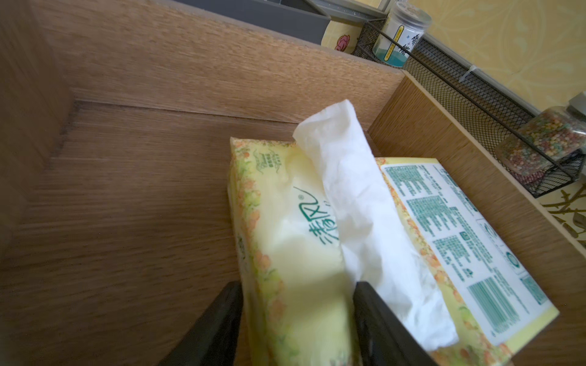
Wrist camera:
Which object lies further away from the lens, the spot at (x=181, y=155) or the pale yellow pack located at (x=285, y=222)?
Answer:
spot at (x=181, y=155)
Tell me the distance from the viewpoint to the spot at (x=426, y=285). In cm, please. Just the number.
Answer:
9.3
Depth reading at the spot at (x=108, y=132)? In cm, please. Just the number.
Answer:
15.2
